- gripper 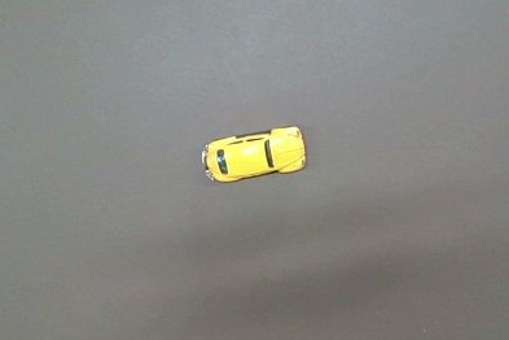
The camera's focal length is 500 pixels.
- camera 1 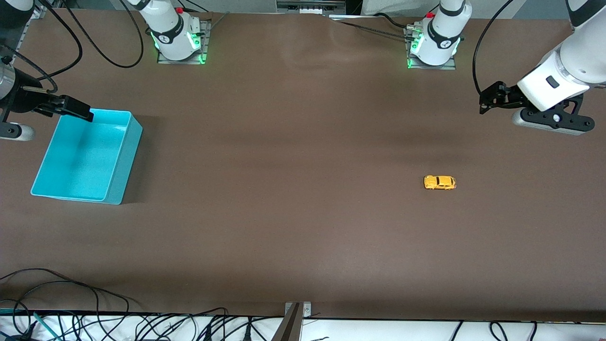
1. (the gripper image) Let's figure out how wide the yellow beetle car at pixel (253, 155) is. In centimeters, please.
4.3
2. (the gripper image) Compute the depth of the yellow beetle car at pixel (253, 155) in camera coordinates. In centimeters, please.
52.0
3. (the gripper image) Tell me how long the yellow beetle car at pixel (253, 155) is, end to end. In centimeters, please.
10.9
